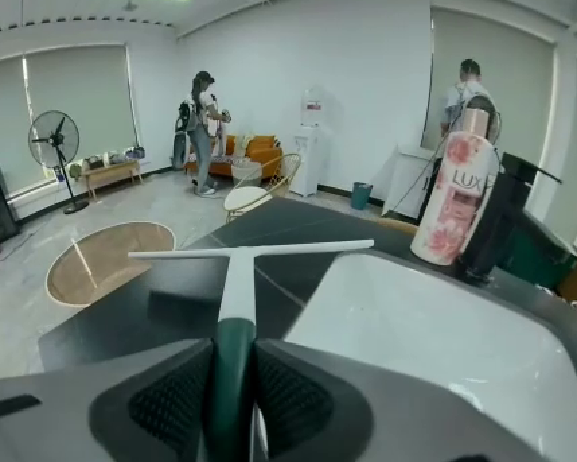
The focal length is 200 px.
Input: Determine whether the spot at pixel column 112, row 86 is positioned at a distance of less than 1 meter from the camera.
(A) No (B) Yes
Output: (A) No
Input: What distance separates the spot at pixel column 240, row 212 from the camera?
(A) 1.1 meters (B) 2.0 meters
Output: (A) 1.1 meters
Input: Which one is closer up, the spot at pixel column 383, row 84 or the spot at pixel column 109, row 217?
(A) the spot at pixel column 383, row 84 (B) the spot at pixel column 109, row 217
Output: (B) the spot at pixel column 109, row 217
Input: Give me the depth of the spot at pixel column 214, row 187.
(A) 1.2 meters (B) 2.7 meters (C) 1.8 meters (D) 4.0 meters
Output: (B) 2.7 meters
